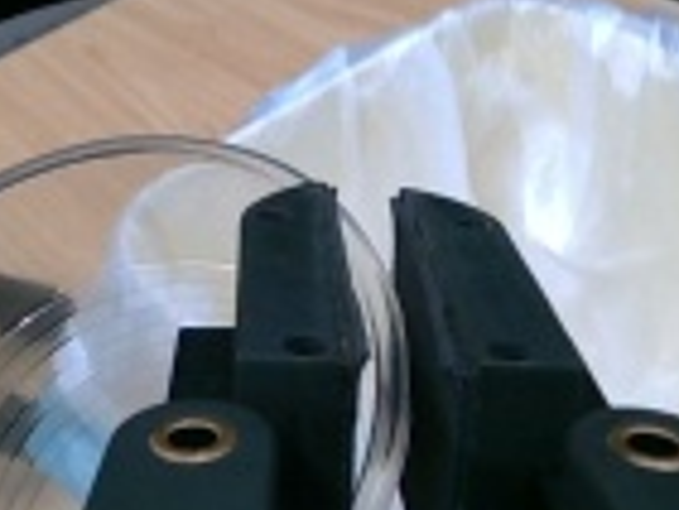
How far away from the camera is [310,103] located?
298 millimetres

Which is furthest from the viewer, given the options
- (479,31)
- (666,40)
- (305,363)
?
(479,31)

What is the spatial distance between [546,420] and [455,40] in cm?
25.1

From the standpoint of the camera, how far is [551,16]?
31.5 centimetres

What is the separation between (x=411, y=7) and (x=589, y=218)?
12.00 inches

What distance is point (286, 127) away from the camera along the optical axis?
0.29 m

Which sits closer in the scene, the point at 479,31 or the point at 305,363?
the point at 305,363

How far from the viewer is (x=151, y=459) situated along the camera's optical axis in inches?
2.73

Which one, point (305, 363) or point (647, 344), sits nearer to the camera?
point (305, 363)

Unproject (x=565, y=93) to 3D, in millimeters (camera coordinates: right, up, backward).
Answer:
(68, 49, -318)

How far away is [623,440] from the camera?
0.07 m

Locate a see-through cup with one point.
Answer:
[45, 372]

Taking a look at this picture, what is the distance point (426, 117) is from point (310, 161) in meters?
0.04

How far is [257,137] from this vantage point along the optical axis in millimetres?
289

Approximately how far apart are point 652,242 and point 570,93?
51mm

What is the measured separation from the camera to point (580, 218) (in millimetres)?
324

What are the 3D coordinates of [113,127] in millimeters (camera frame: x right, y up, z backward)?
(-121, 68, -546)

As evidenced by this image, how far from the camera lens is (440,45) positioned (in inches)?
12.42
